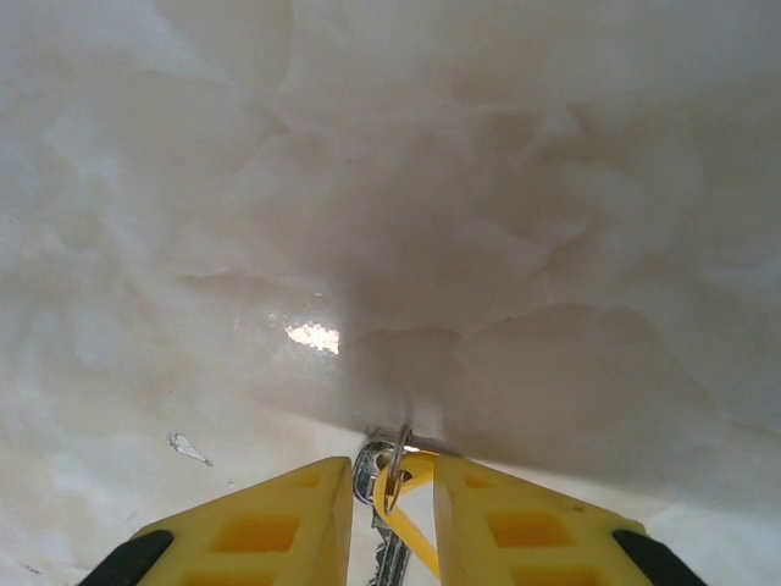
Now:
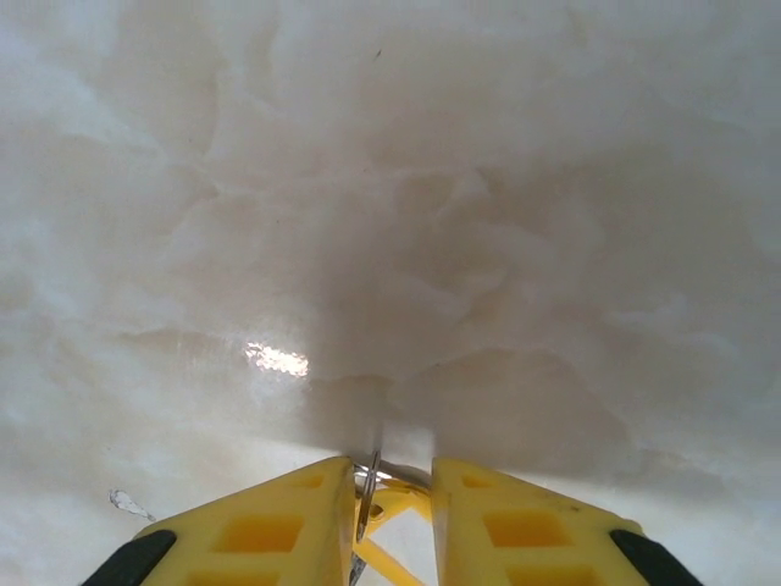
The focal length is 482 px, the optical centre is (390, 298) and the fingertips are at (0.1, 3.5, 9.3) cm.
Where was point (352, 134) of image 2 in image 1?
[433, 66]
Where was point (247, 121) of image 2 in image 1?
[322, 51]
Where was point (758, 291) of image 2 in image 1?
out of view
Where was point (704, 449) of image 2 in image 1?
out of view
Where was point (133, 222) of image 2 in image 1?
[202, 160]
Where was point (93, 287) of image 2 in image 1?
[160, 227]
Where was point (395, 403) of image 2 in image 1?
[461, 358]
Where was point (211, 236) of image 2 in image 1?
[280, 175]
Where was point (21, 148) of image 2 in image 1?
[95, 83]
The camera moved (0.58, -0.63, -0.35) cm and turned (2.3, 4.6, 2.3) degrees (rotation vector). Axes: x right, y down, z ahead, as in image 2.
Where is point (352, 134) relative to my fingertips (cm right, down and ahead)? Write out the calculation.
Match in image 1: (433, 66)
Lens distortion: small
Corrected for the turn = (433, 66) rotated by (-2.3, -4.6, -2.3) degrees = (385, 89)
Parallax in y = 89 - 134 = -45 px
Pixels from centre = 89 - 298 = -209 px
Depth = (focal length × move down - pixels from centre × move ahead) / parallax = (482 × (-0.63) - (-209) × (-0.35)) / (-45) = (-303.66 - 73.15) / (-45) = -376.81 / (-45) = 8.4 cm
Right of the camera = (x - centre x) × depth / focal length = (352 - 390) × 8.4 / 482 = -0.7 cm
Down from the camera = (y - centre y) × depth / focal length = (134 - 298) × 8.4 / 482 = -2.9 cm
From the fingertips = (right, down, depth) - fingertips = (-0.7, -2.9, 8.4) - (0.1, 3.5, 9.3) = (-0.8, -6.4, -0.9) cm
Between the fingers? no
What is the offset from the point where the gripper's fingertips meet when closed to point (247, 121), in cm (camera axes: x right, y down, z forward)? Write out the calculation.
Match in image 1: (322, 51)
Lens distortion: small
Corrected for the turn = (322, 51) rotated by (-2.3, -4.6, -2.3) degrees = (274, 75)
Parallax in y = 75 - 121 = -46 px
Pixels from centre = 75 - 298 = -223 px
Depth = (focal length × move down - pixels from centre × move ahead) / parallax = (482 × (-0.63) - (-223) × (-0.35)) / (-46) = (-303.66 - 78.05) / (-46) = -381.71 / (-46) = 8.3 cm
Right of the camera = (x - centre x) × depth / focal length = (247 - 390) × 8.3 / 482 = -2.5 cm
Down from the camera = (y - centre y) × depth / focal length = (121 - 298) × 8.3 / 482 = -3.0 cm
From the fingertips = (right, down, depth) - fingertips = (-2.5, -3.0, 8.3) - (0.1, 3.5, 9.3) = (-2.6, -6.5, -1.0) cm
Between the fingers? no
